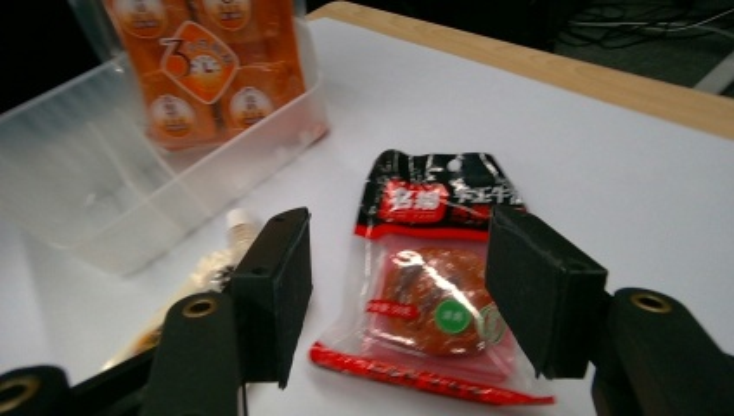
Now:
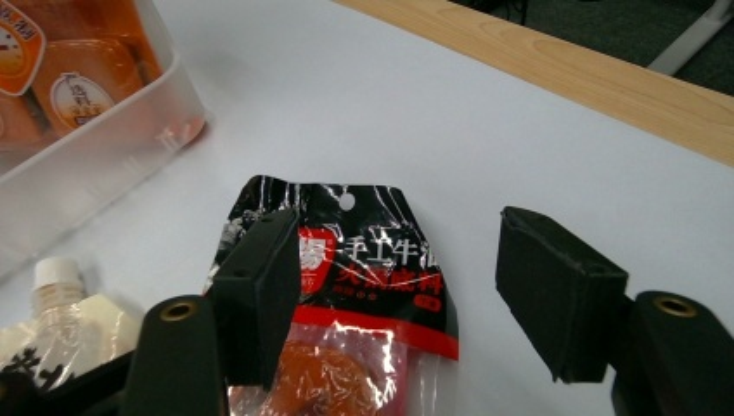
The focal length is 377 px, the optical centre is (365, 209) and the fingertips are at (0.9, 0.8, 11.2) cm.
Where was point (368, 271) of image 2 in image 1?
[474, 208]
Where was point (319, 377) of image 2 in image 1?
[453, 264]
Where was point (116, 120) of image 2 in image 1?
[277, 120]
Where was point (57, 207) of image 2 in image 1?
[228, 183]
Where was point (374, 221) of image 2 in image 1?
[475, 176]
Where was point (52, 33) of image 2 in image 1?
[243, 61]
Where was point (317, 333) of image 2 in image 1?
[444, 243]
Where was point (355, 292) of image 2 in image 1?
[466, 220]
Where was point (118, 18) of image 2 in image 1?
[286, 50]
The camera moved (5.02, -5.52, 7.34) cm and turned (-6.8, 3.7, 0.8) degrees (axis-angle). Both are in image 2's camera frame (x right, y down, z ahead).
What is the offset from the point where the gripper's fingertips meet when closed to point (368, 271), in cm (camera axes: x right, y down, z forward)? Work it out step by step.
Same point in image 1: (474, 208)
Lens distortion: small
Without the rotation = (474, 208) rotated by (6.8, -3.7, -0.8) degrees = (448, 162)
Parallax in y = 162 - 271 = -109 px
Pixels from centre = 162 - 209 = -47 px
Depth = (focal length · move down - pixels from centre · move ahead) / parallax = (377 · (-5.52) - (-47) · 7.34) / (-109) = (-2081.04 - (-344.98)) / (-109) = -1736.06 / (-109) = 15.9 cm
Right of the camera = (x - centre x) · depth / focal length = (368 - 365) · 15.9 / 377 = 0.1 cm
Down from the camera = (y - centre y) · depth / focal length = (271 - 209) · 15.9 / 377 = 2.6 cm
Offset = (right, down, depth) - fingertips = (0.1, 2.6, 15.9) - (0.9, 0.8, 11.2) = (-0.8, 1.8, 4.7) cm
Between the fingers? no
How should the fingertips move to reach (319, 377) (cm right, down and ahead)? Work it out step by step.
Same point in image 1: (453, 264)
Lens distortion: small
Without the rotation = (453, 264) rotated by (6.8, -3.7, -0.8) degrees = (427, 217)
Parallax in y = 217 - 377 = -160 px
Pixels from centre = 217 - 209 = 8 px
Depth = (focal length · move down - pixels from centre · move ahead) / parallax = (377 · (-5.52) - 8 · 7.34) / (-160) = (-2081.04 - 58.72) / (-160) = -2139.76 / (-160) = 13.4 cm
Right of the camera = (x - centre x) · depth / focal length = (319 - 365) · 13.4 / 377 = -1.6 cm
Down from the camera = (y - centre y) · depth / focal length = (377 - 209) · 13.4 / 377 = 6.0 cm
Offset = (right, down, depth) - fingertips = (-1.6, 6.0, 13.4) - (0.9, 0.8, 11.2) = (-2.5, 5.2, 2.2) cm
Between the fingers? no
